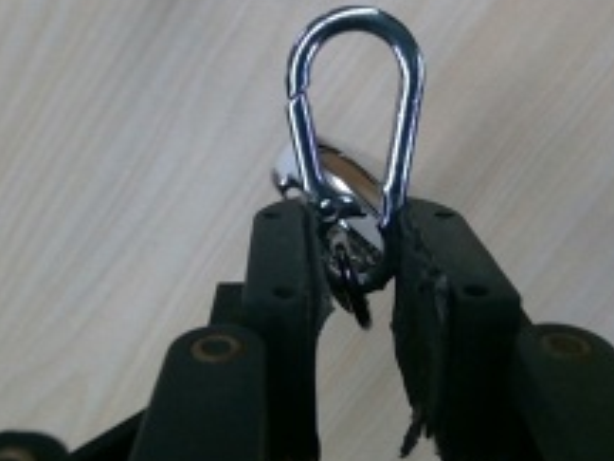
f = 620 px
<question>Length of the straight line joining pixel (x=92, y=75) and pixel (x=69, y=169)? In cm, please.</question>
<answer>4.3</answer>
<question>Point to a chrome snap hook.</question>
<answer>(x=351, y=120)</answer>
<question>Can you tell me whether pixel (x=342, y=214) or pixel (x=348, y=337) is closer to the camera?</question>
<answer>pixel (x=342, y=214)</answer>
